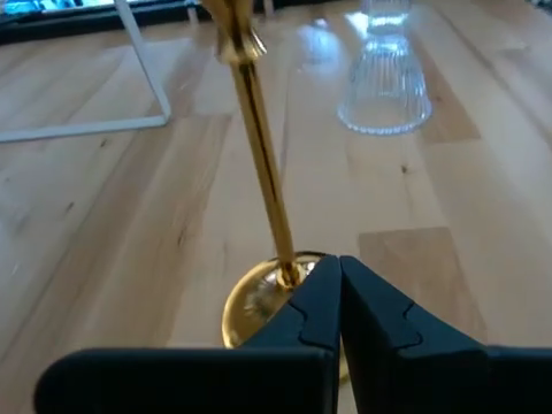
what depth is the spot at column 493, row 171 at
I'd say 21.3 cm.
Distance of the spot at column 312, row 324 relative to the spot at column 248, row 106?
They're about 5.6 cm apart.
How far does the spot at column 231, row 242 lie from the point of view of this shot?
Looks like 20.9 cm.
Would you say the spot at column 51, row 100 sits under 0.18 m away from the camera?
nope
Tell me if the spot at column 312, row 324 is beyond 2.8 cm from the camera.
yep
